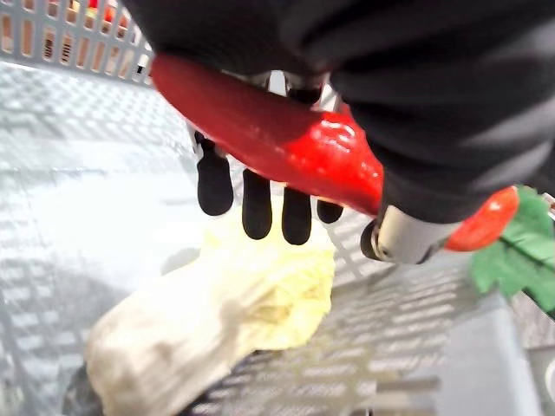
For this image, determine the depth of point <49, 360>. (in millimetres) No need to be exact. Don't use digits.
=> One hundred fifty-five millimetres.
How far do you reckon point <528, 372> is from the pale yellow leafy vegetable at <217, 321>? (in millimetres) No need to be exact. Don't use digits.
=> One hundred seventy-three millimetres.
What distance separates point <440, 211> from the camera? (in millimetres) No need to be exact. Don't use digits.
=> Sixty-six millimetres.
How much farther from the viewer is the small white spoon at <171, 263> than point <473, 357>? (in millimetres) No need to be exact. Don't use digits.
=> No small white spoon in this image.
